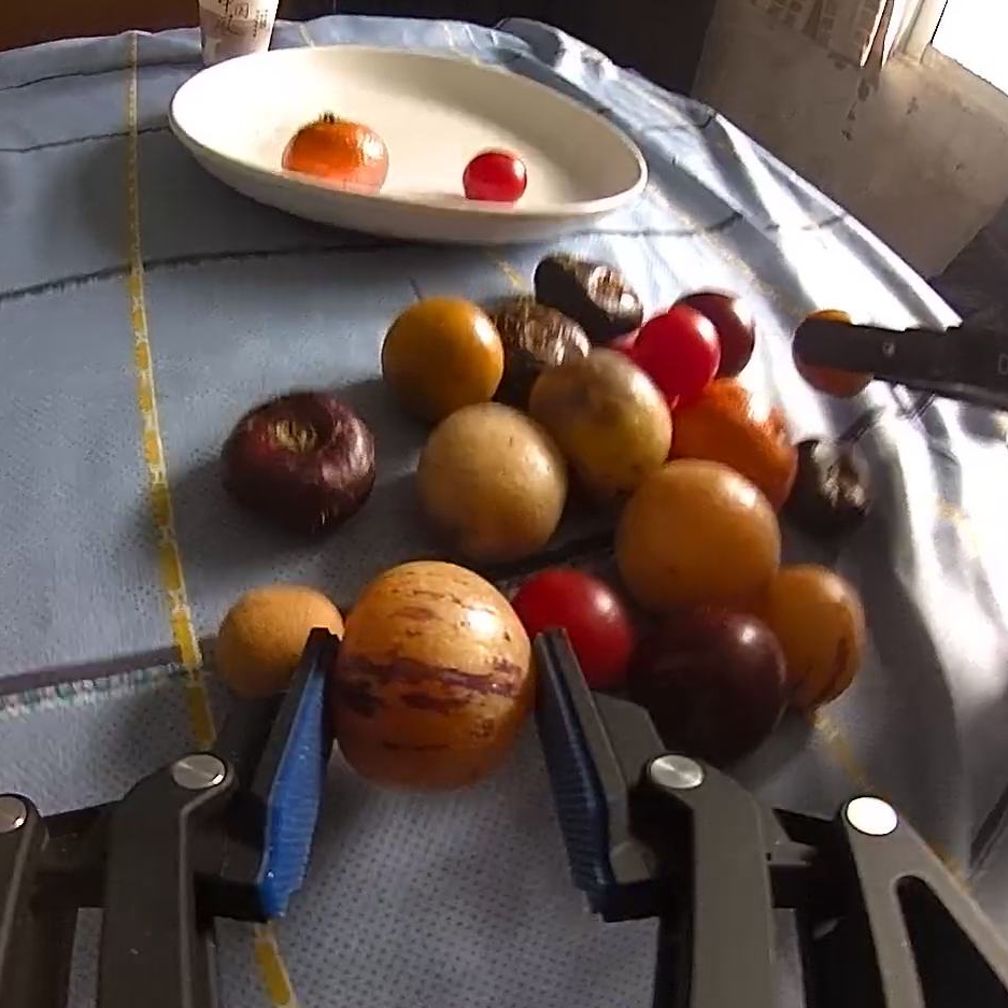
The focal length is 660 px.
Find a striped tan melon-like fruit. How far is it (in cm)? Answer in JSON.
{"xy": [435, 676], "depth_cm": 9.9}
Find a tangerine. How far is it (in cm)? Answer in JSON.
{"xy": [335, 154], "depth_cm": 24.6}
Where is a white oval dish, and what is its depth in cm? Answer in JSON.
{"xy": [553, 127], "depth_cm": 37.7}
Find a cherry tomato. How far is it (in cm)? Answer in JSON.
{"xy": [496, 175], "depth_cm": 28.2}
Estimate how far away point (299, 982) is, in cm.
10.3
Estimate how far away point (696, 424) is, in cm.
18.7
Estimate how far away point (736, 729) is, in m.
0.131
